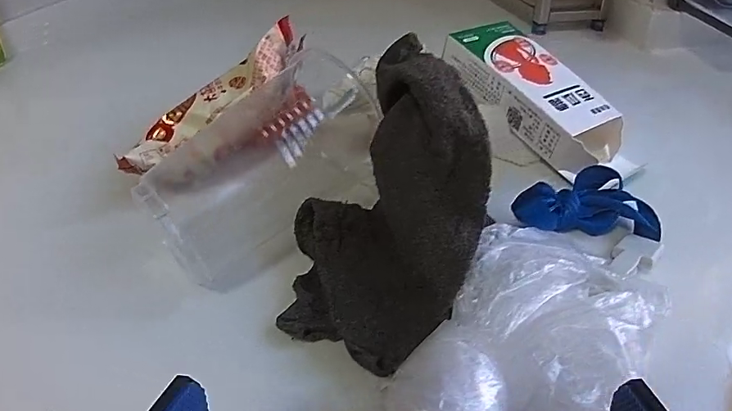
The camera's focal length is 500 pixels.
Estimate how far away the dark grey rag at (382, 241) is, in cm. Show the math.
Actual size ≈ 10.0 cm
Opposite edges: (338, 339), (457, 76)
Apparent size = √((457 − 338)² + (339 − 76)²) = 289 px
Depth = focal length × actual size / apparent size = 500 × 10.0 / 289 = 17.3 cm
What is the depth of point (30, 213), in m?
0.226
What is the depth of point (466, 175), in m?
0.165
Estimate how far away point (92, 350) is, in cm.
17.3
